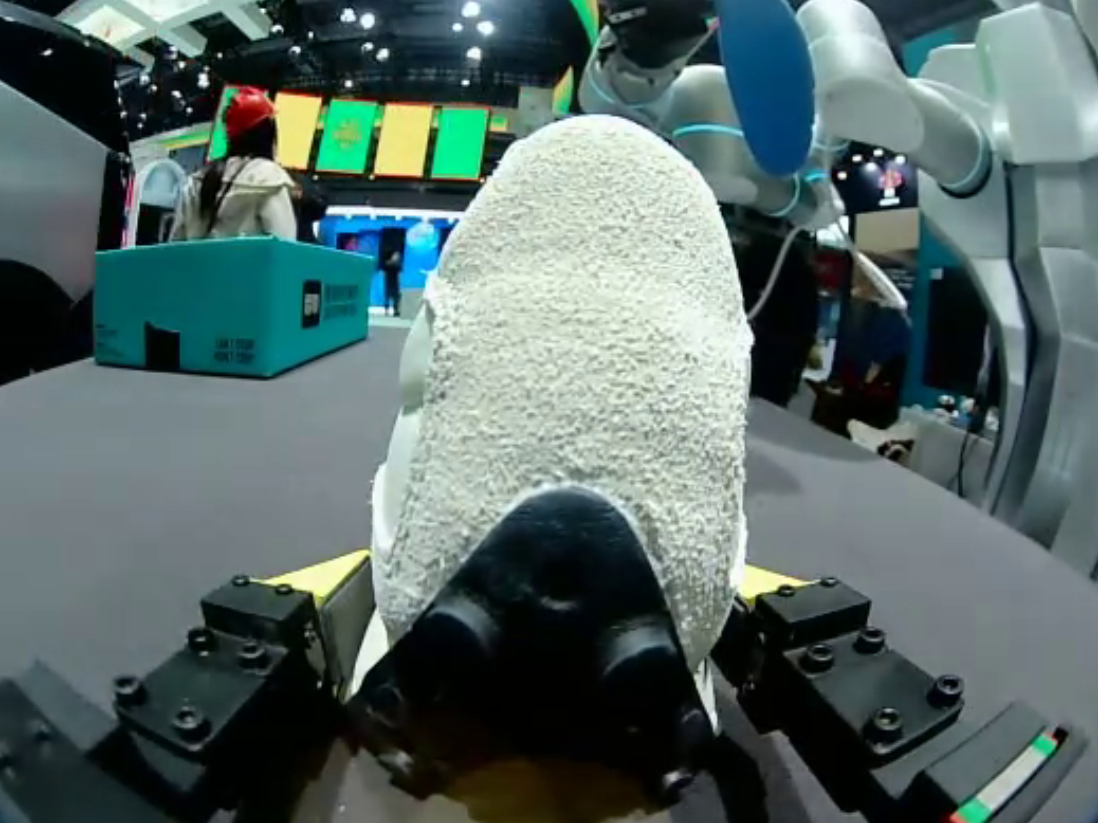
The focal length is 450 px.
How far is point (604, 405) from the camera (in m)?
0.06
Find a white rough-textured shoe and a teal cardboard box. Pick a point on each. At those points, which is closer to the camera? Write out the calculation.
White rough-textured shoe: at (576, 350), depth ≈ 6.5 cm
Teal cardboard box: at (257, 305), depth ≈ 35.9 cm
Comparison: 6.5 < 35.9
Answer: white rough-textured shoe
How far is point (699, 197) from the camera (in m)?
0.07
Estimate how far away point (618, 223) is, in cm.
6.9
